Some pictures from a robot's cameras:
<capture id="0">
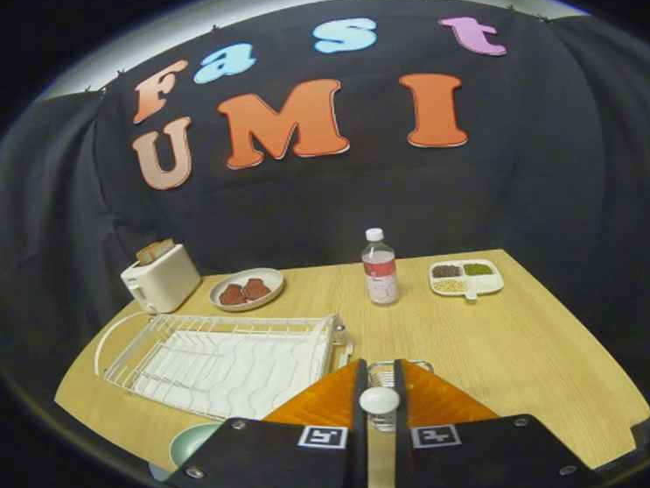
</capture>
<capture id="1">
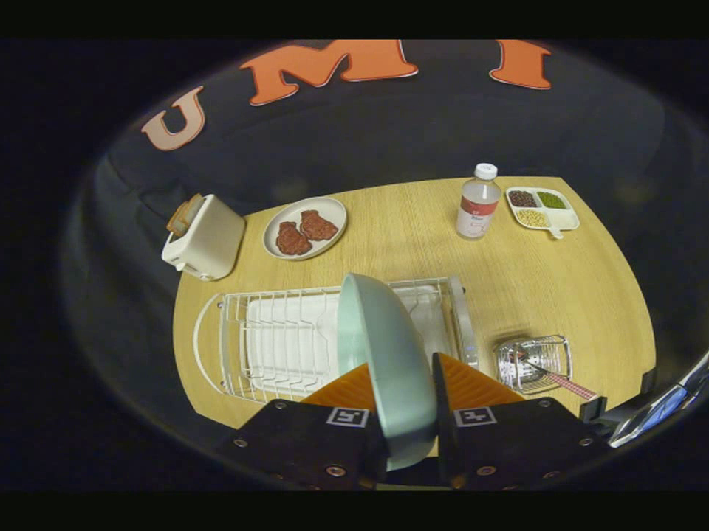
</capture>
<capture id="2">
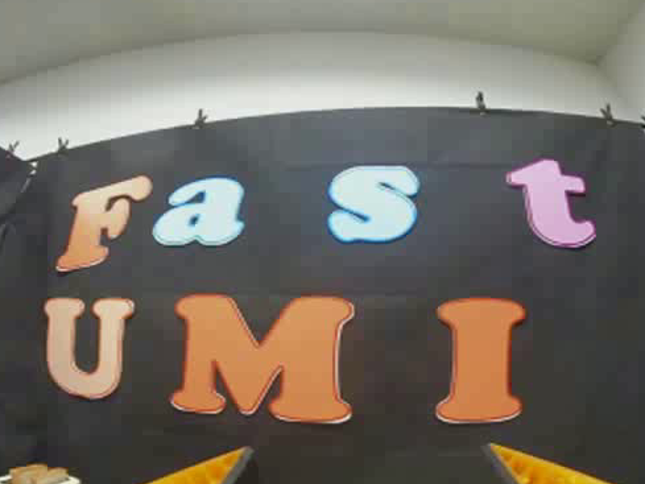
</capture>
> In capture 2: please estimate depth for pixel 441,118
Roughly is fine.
The depth is 992 millimeters.
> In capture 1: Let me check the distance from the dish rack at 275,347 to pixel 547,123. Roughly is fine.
Roughly 834 millimeters.
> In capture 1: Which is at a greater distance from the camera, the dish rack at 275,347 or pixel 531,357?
The dish rack at 275,347, I'd say.
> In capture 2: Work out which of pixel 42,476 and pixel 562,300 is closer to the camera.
Pixel 42,476 sits closer.
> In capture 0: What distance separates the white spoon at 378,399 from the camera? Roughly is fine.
91 millimeters.
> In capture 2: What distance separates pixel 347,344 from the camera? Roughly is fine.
Roughly 789 millimeters from the viewpoint.
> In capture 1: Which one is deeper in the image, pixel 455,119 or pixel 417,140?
Pixel 417,140 is the farther one.
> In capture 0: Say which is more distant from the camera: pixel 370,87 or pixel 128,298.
Looks like pixel 128,298.
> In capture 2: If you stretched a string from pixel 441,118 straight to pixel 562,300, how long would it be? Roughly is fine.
563 millimeters
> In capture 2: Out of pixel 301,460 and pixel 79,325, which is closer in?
Pixel 301,460 is in front.
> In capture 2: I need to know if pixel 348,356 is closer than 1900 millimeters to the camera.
yes
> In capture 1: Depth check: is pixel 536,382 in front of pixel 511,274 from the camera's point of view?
yes
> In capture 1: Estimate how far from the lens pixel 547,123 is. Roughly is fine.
Looks like 343 millimeters.
